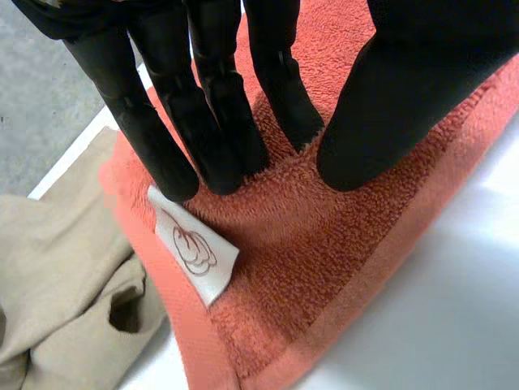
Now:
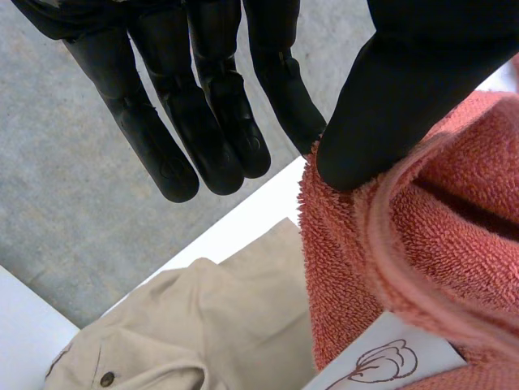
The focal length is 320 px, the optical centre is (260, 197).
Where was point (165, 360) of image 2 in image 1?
out of view
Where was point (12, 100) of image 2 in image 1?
out of view
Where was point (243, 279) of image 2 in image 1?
[54, 201]
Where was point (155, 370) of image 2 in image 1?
out of view
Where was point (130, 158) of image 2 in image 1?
out of view
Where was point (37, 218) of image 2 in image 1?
out of view
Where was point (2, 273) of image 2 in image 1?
out of view
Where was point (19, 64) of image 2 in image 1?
out of view
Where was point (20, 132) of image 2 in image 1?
out of view
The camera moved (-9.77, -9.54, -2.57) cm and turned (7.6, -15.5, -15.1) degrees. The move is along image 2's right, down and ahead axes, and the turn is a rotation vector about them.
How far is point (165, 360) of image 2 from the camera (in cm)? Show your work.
Same point in image 1: out of view, so can't triangulate
Depth: about 26.0 cm
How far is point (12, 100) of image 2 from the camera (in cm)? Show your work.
Same point in image 1: out of view, so can't triangulate
Depth: about 49.6 cm
